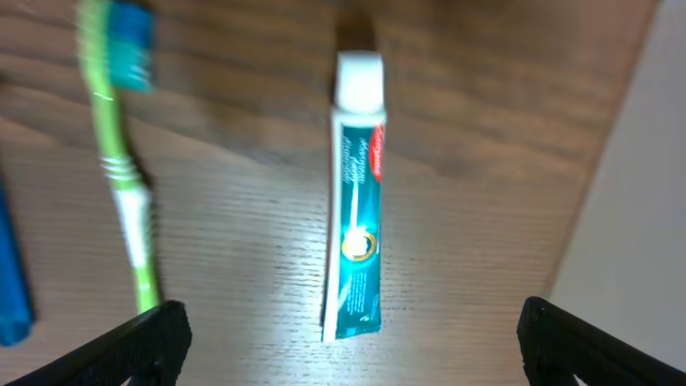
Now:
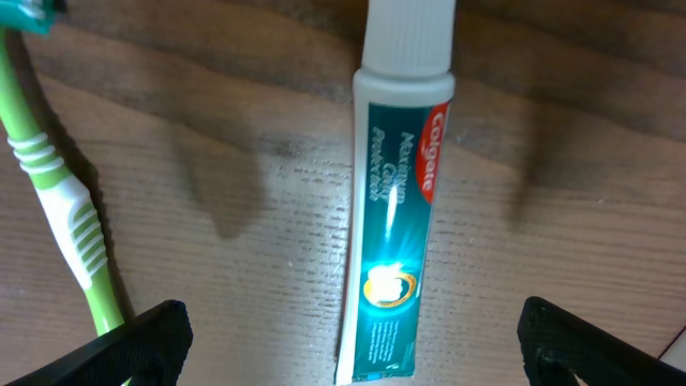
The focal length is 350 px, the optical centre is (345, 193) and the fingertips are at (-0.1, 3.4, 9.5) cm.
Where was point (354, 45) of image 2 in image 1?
[330, 94]
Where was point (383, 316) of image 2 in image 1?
[356, 268]
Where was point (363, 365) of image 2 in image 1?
[344, 316]
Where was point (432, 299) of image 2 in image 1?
[388, 264]
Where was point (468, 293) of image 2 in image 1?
[413, 256]
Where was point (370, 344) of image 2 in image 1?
[348, 295]
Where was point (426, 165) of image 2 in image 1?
[375, 160]
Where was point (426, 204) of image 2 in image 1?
[377, 184]
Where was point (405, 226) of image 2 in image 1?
[365, 200]
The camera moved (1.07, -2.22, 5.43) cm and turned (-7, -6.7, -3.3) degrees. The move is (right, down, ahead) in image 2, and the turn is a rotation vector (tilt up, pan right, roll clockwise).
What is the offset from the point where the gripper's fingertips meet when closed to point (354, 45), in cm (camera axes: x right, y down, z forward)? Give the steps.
Same point in image 1: (330, 94)
Lens distortion: small
Corrected for the turn = (330, 94) rotated by (7, 6.7, 3.3) degrees = (379, 46)
Disparity in x = 379 - 354 = 25 px
Pixels from centre = 379 - 345 = 34 px
Depth = (focal length * move right - pixels from centre * move ahead) / disparity = (350 * 1.07 - 34 * 5.43) / 25 = (374.5 - 184.62) / 25 = 189.88 / 25 = 7.6 cm
Right of the camera = (x - centre x) * depth / focal length = (354 - 345) * 7.6 / 350 = 0.2 cm
Down from the camera = (y - centre y) * depth / focal length = (45 - 193) * 7.6 / 350 = -3.2 cm
From the fingertips = (right, down, depth) - fingertips = (0.2, -3.2, 7.6) - (-0.1, 3.4, 9.5) = (0.3, -6.6, -1.9) cm
Between the fingers? no
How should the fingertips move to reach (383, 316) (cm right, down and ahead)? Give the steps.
Same point in image 1: (356, 268)
Lens distortion: small
Corrected for the turn = (356, 268) rotated by (7, 6.7, 3.3) degrees = (394, 226)
Disparity in y = 226 - 316 = -90 px
Pixels from centre = 226 - 193 = 33 px
Depth = (focal length * move down - pixels from centre * move ahead) / disparity = (350 * (-2.22) - 33 * 5.43) / (-90) = (-777 - 179.19) / (-90) = -956.19 / (-90) = 10.6 cm
Right of the camera = (x - centre x) * depth / focal length = (383 - 345) * 10.6 / 350 = 1.2 cm
Down from the camera = (y - centre y) * depth / focal length = (316 - 193) * 10.6 / 350 = 3.7 cm
From the fingertips = (right, down, depth) - fingertips = (1.2, 3.7, 10.6) - (-0.1, 3.4, 9.5) = (1.3, 0.3, 1.1) cm
Between the fingers? maybe
